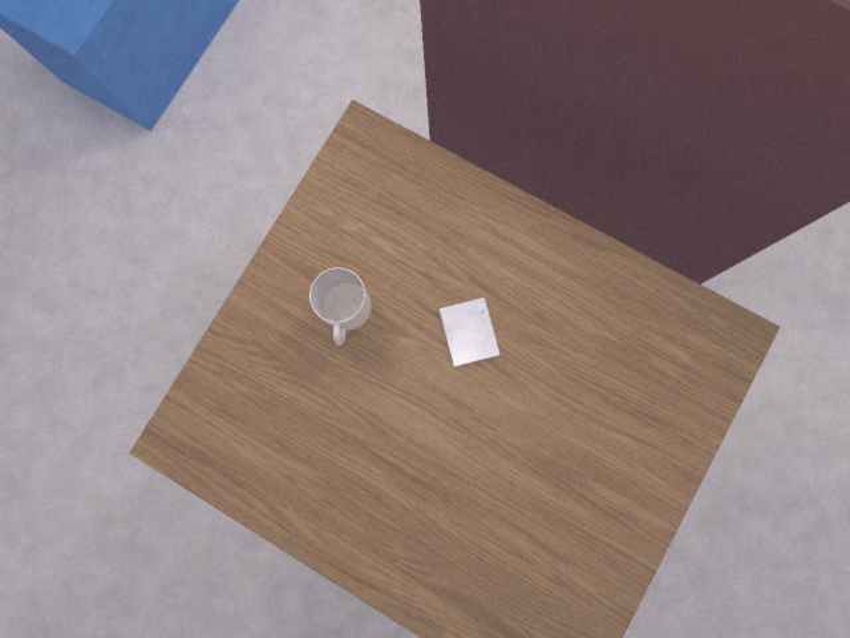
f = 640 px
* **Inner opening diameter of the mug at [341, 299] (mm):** 82
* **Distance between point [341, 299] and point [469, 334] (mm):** 220
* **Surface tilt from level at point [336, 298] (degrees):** 1
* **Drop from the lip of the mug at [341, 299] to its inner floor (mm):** 94
